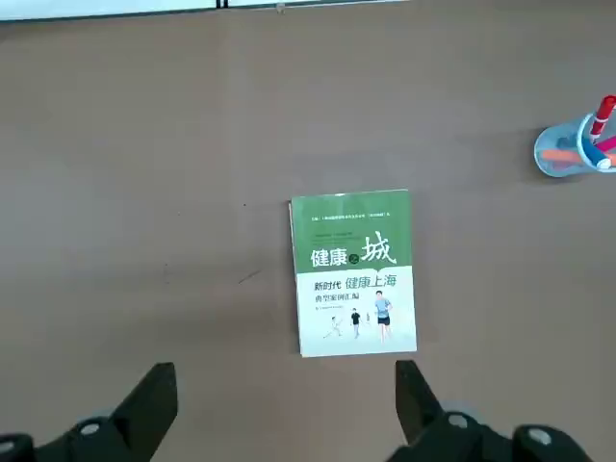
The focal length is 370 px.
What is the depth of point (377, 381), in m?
0.600
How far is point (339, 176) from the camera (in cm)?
58.7
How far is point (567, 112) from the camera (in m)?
0.592
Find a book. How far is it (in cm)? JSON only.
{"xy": [351, 238], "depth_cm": 55.0}
